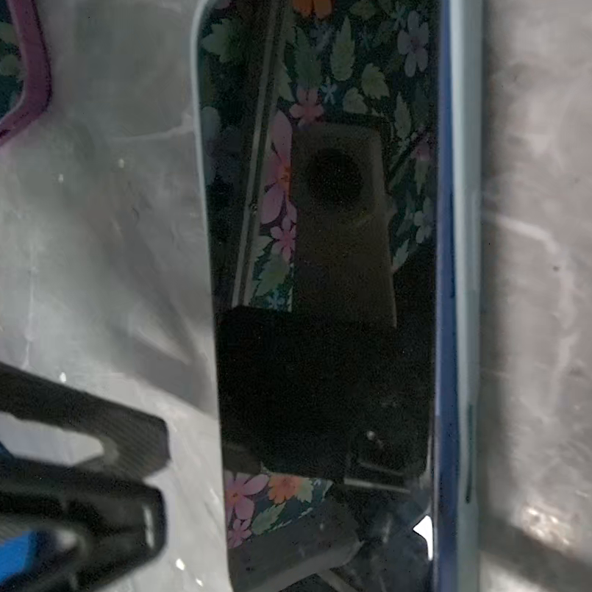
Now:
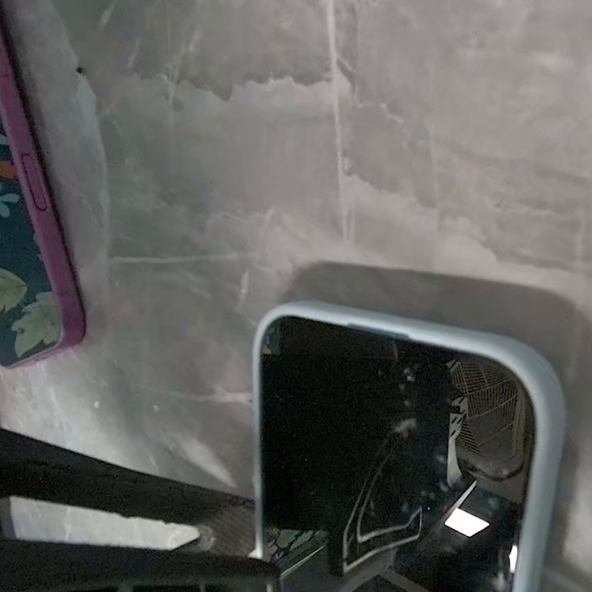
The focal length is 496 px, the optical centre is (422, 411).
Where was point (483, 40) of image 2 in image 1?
out of view
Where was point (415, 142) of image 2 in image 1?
out of view
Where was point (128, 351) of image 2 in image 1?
[94, 102]
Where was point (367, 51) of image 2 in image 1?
out of view
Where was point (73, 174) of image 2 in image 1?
out of view
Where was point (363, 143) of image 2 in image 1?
out of view
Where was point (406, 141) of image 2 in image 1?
out of view
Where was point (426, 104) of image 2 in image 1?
out of view
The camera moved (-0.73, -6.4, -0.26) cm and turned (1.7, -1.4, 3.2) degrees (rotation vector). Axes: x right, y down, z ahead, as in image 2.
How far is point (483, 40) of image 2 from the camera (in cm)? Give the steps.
Same point in image 1: out of view, so can't triangulate
Estimated depth ≈ 8.8 cm
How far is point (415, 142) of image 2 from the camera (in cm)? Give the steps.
Same point in image 1: out of view, so can't triangulate
Estimated depth ≈ 9.9 cm
